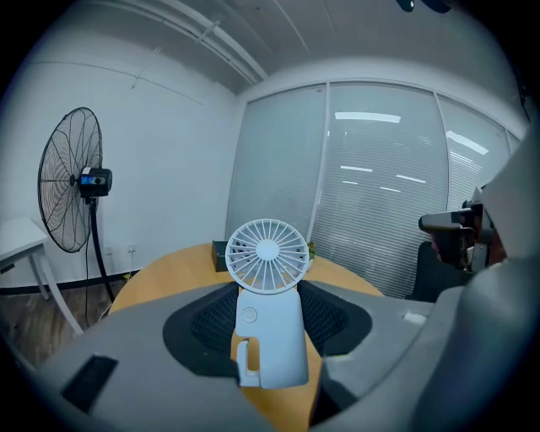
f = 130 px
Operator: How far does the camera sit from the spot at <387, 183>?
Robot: Around 0.79 m.
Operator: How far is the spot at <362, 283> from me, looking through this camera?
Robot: Around 0.52 m.
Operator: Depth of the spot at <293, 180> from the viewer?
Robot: Around 1.20 m.
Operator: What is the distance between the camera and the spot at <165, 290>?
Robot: Around 0.29 m.
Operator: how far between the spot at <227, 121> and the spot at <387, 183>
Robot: Around 1.97 m.
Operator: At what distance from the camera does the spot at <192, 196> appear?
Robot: Around 1.38 m.
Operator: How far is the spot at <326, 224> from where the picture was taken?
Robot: Around 1.05 m.
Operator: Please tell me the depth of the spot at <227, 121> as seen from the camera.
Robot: Around 1.47 m.
